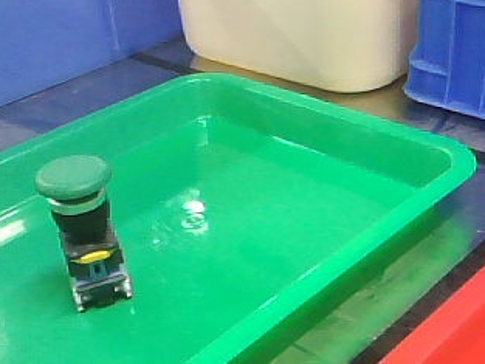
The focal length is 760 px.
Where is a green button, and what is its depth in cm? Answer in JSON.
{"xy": [72, 177], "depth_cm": 36.7}
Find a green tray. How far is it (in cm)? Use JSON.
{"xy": [254, 191], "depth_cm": 49.8}
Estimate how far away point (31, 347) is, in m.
0.384
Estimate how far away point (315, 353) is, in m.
0.366
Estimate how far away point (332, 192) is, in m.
0.487
